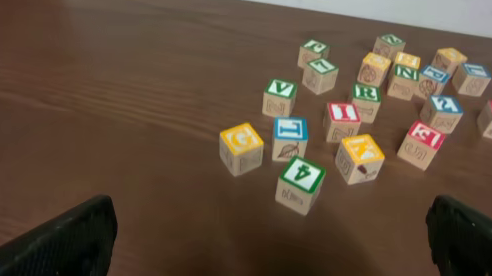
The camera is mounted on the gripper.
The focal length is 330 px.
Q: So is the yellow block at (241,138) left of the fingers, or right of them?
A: left
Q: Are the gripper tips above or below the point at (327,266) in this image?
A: above
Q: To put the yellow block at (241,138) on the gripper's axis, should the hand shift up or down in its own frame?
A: down
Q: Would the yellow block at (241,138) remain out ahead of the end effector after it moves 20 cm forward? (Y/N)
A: N
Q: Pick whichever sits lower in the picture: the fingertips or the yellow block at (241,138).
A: the fingertips
